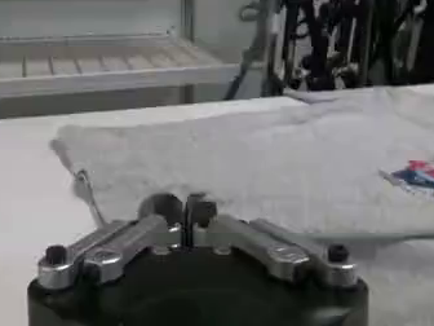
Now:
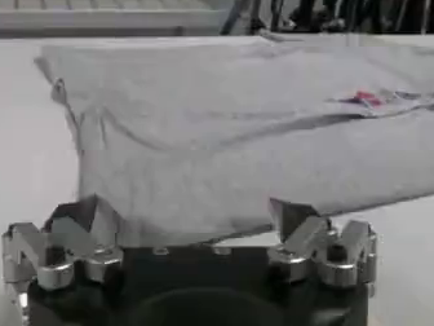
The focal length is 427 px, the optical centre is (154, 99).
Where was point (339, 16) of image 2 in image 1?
[351, 60]
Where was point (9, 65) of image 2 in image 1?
[22, 150]
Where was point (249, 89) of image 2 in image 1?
[289, 166]
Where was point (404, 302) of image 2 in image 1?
out of view
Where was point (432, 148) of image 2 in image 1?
out of view
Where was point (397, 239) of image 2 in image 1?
out of view
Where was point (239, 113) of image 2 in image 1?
[284, 198]
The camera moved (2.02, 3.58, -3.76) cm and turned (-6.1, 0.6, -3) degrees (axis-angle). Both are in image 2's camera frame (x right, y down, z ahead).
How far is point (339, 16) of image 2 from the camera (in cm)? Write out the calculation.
Match in image 1: (351, 60)
Lens distortion: small
Without the rotation = (351, 60) rotated by (6.1, -0.6, 3) degrees = (351, 24)
Shift in x = 351 - 339 = 12 px
Pixels from centre = 351 - 154 = 197 px
Depth = (focal length * move right - pixels from centre * move ahead) / shift = (427 * 2.02 - 197 * (-3.76)) / 12 = (862.54 - (-740.72)) / 12 = 1603.26 / 12 = 133.6 cm
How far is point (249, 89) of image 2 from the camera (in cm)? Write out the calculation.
Match in image 1: (289, 166)
Lens distortion: small
Without the rotation = (289, 166) rotated by (6.1, -0.6, 3) degrees = (280, 127)
Shift in y = 127 - 89 = 38 px
Pixels from centre = 127 - 99 = 28 px
Depth = (focal length * move down - pixels from centre * move ahead) / shift = (427 * 3.58 - 28 * (-3.76)) / 38 = (1528.66 - (-105.28)) / 38 = 1633.94 / 38 = 43.0 cm
